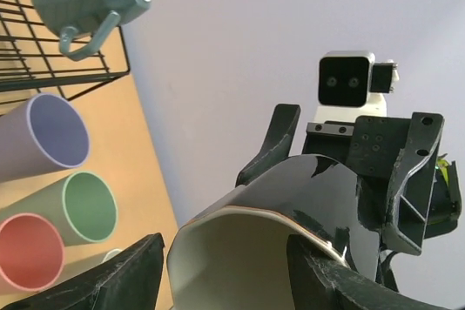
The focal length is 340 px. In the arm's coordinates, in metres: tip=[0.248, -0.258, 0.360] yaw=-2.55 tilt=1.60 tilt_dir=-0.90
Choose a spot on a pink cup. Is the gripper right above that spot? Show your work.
Pink cup: pixel (16, 254)
Spot straight below the gripper: (225, 240)
Gap right in the picture ~ 0.078 m (measured in the arm's xy plane; from this camera angle, the point appears left of the landing spot)
Gap up in the picture ~ 0.126 m (measured in the arm's xy plane; from this camera angle, the point appears below the landing spot)
Picture right, in the arm's axes = (cos(yaw), sin(yaw)) = (cos(-2.55), sin(-2.55)) = (-0.830, -0.558)
Picture up, in the arm's axes = (-sin(yaw), cos(yaw)) = (0.558, -0.830)
Move = gap right * picture right + gap up * picture up = 0.078 * (-0.830, -0.558) + 0.126 * (0.558, -0.830) = (0.006, -0.148) m
New position = tip + move = (0.248, -0.258) + (0.006, -0.148) = (0.254, -0.406) m
Length of the move = sqrt(0.006**2 + (-0.148)**2) = 0.148 m
Lined up (within 0.02 m)? 0.148 >= 0.02, so no
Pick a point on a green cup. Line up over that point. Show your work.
Green cup: pixel (77, 203)
Spot straight below the gripper: (225, 240)
Gap right in the picture ~ 0.098 m (measured in the arm's xy plane; from this camera angle, the point appears left of the landing spot)
Gap up in the picture ~ 0.207 m
Picture right, in the arm's axes = (cos(yaw), sin(yaw)) = (cos(-2.55), sin(-2.55)) = (-0.830, -0.558)
Picture up, in the arm's axes = (-sin(yaw), cos(yaw)) = (0.558, -0.830)
Move = gap right * picture right + gap up * picture up = 0.098 * (-0.830, -0.558) + 0.207 * (0.558, -0.830) = (0.034, -0.226) m
New position = tip + move = (0.248, -0.258) + (0.034, -0.226) = (0.282, -0.484) m
Length of the move = sqrt(0.034**2 + (-0.226)**2) = 0.229 m
Lined up already (within 0.02 m)? 0.229 >= 0.02, so no
